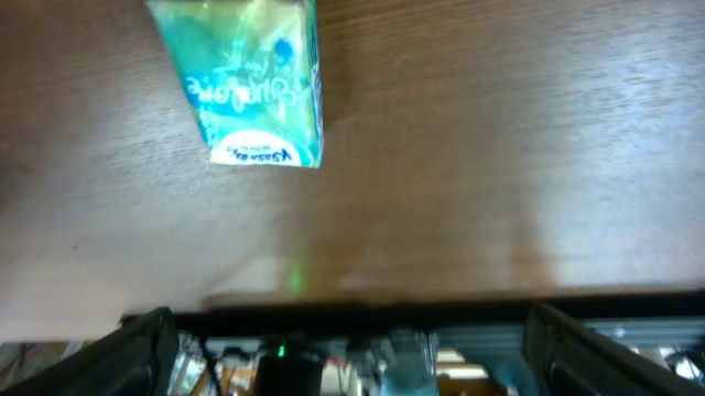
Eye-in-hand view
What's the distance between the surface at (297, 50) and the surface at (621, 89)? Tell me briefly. Somewhere around 13.8 centimetres.
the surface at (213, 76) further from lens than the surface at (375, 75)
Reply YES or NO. NO
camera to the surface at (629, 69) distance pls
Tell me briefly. It's about 14.6 centimetres away.
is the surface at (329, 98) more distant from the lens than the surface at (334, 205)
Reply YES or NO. NO
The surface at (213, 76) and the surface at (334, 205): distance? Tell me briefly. Somewhere around 11.2 centimetres.
